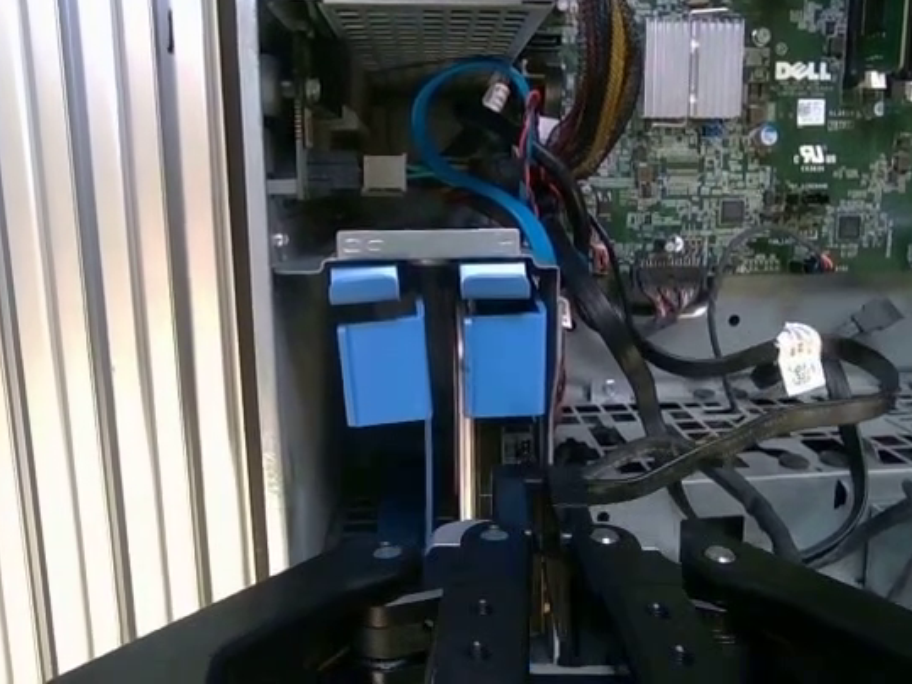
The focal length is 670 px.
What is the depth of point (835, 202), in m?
0.308
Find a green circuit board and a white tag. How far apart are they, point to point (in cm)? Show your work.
Green circuit board: pixel (890, 180), depth ≈ 30.8 cm
White tag: pixel (801, 344), depth ≈ 20.4 cm
Difference across the image ≈ 11.4 cm
Depth difference = 30.8 − 20.4 = 10.4 cm
Total distance = √(difference across the image² + depth difference²) = √(11.4² + 10.4²) = 15.4 cm
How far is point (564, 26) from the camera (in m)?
0.282
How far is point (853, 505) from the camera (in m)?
0.239
